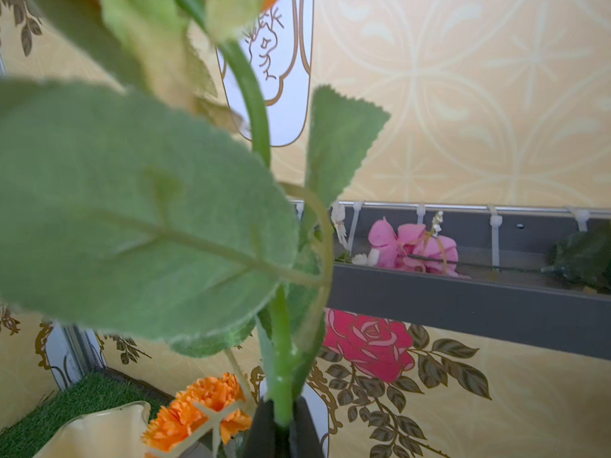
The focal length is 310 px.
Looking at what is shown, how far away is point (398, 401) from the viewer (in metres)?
0.432

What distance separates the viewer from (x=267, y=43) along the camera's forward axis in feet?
1.124

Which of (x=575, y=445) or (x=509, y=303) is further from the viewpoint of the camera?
(x=575, y=445)

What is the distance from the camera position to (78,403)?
59.4 cm

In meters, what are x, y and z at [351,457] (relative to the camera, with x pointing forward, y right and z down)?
(0.491, 0.070, 0.335)

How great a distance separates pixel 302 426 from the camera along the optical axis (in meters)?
0.078

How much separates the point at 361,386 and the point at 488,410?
14.9 centimetres

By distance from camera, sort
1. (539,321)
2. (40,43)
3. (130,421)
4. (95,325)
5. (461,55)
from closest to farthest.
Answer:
1. (95,325)
2. (539,321)
3. (461,55)
4. (130,421)
5. (40,43)

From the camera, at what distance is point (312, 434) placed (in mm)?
77

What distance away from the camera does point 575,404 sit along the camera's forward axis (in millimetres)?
356

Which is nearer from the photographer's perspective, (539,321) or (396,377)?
(539,321)

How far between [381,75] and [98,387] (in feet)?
2.514

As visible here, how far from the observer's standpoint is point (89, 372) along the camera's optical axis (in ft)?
2.236

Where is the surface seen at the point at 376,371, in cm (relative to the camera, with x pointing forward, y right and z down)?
(43.0, 9.4, 18.0)

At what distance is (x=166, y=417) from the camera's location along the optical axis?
0.178m

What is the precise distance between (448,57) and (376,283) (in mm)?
214

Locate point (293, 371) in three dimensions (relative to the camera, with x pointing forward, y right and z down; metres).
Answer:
(0.083, -0.004, 0.036)

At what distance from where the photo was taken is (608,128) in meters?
0.278

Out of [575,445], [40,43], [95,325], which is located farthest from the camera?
[40,43]

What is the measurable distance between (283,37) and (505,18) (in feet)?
0.656

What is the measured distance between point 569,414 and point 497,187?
252 mm

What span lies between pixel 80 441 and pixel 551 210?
51.3cm
